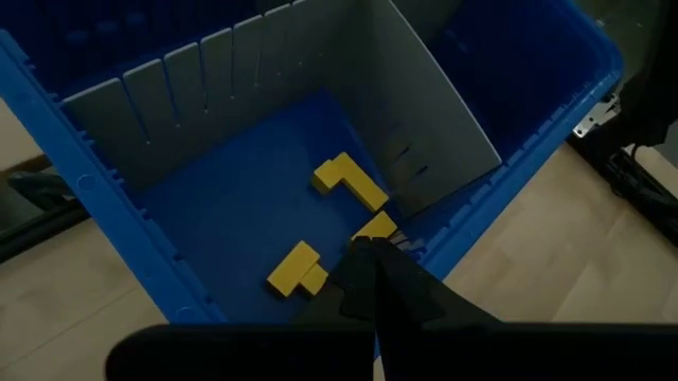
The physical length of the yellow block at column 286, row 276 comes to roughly 5.7 cm.
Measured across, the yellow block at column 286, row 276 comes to 2.9 cm.
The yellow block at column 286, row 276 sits 37.0 cm from the camera.
